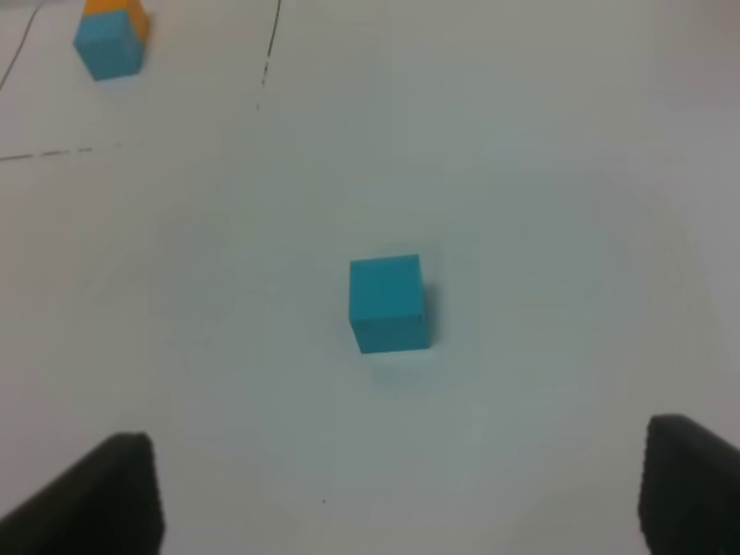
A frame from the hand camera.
What's the front-to-back distance from the cyan cube at [387, 303] to point [163, 146], relative to the camera (m)? Round it.

Point [163, 146] is farther by 0.17 meters.

Depth of point [412, 238] from the viewer (m)? Round it.

About 0.46 meters.

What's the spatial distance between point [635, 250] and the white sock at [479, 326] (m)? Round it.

I can't answer that: there isn't a white sock in the photo.

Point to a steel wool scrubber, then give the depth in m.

I don't see the steel wool scrubber anywhere in the frame.

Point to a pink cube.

I don't see a pink cube.

